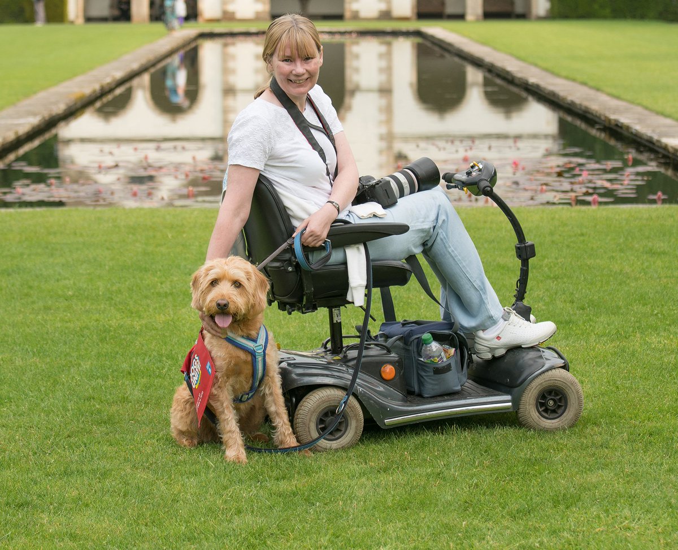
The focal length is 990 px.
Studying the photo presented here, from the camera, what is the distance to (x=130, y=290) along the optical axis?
22.3 ft

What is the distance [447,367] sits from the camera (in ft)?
14.3

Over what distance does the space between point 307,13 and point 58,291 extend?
4042cm

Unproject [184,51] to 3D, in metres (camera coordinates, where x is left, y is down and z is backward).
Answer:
(4.77, -6.89, -30.73)

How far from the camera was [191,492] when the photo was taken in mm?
3748

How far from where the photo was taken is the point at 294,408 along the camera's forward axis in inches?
170

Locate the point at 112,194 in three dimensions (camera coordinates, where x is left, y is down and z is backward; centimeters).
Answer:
(244, -87, -1074)

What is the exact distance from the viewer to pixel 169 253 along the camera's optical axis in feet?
25.3

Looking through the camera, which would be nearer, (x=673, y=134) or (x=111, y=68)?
(x=673, y=134)

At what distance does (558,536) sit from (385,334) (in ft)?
4.82

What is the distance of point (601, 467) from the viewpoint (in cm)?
390

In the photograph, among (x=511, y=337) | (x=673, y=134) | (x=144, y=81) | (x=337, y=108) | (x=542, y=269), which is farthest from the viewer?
(x=144, y=81)

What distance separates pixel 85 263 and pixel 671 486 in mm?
5002

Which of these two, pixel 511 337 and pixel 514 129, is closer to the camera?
pixel 511 337

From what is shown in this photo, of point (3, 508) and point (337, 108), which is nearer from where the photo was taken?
point (3, 508)

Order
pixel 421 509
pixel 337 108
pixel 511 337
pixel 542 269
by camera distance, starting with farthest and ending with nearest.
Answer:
pixel 337 108 > pixel 542 269 > pixel 511 337 > pixel 421 509

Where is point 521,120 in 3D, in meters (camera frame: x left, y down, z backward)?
(-2.94, -2.49, -16.03)

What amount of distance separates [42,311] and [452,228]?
3.21m

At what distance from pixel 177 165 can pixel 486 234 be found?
5617 millimetres

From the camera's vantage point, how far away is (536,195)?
10.2m

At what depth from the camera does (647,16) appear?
4047cm

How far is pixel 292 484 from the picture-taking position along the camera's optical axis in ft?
12.5

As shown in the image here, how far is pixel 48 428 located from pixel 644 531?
2.60 m
